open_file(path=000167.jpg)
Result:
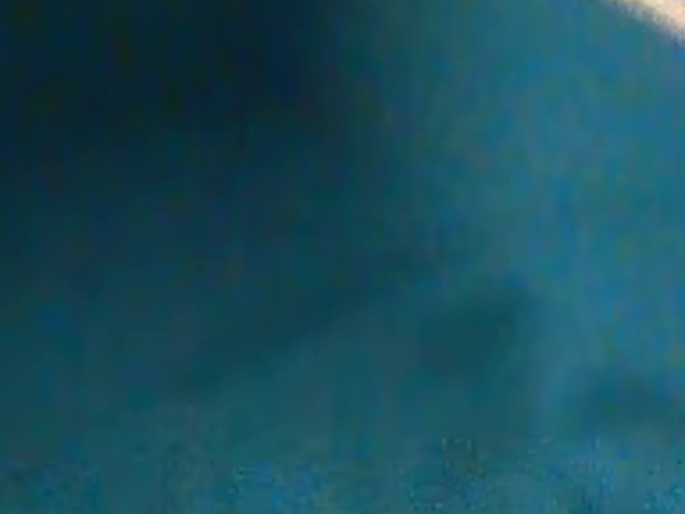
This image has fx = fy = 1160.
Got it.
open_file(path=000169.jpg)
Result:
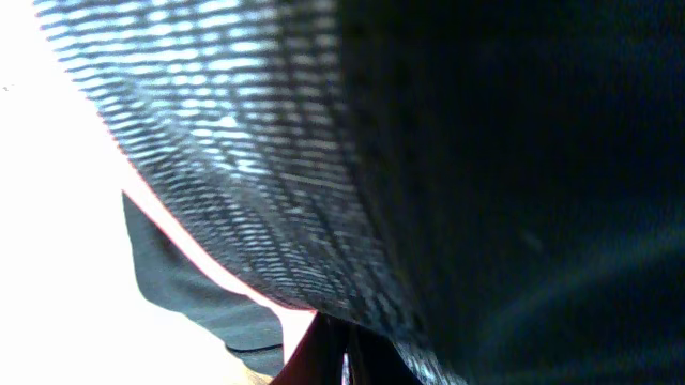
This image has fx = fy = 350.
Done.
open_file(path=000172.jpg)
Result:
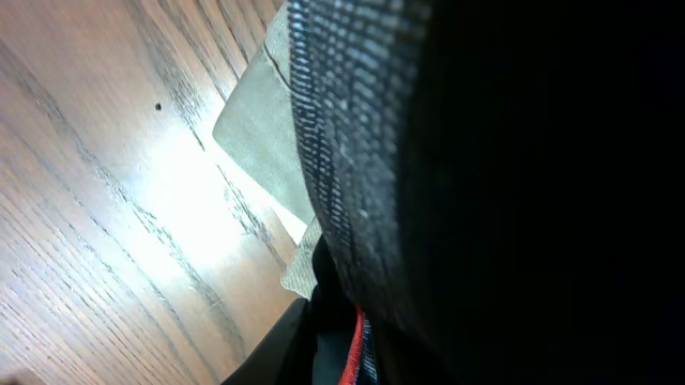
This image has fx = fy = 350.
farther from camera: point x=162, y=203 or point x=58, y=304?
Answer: point x=58, y=304
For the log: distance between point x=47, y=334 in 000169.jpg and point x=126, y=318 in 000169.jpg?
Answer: 4.9 cm
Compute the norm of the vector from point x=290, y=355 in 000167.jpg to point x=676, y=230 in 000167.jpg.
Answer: 8.5 cm
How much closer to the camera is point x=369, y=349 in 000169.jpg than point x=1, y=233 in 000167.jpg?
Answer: 11.6 cm
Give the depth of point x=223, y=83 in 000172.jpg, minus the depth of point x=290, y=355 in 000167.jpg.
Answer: -7.3 cm
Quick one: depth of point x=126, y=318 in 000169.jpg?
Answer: 21.1 cm
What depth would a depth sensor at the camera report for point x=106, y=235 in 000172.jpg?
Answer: 15.9 cm
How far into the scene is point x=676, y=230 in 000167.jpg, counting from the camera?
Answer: 23.9 cm
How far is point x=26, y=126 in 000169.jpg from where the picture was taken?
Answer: 15.1 cm
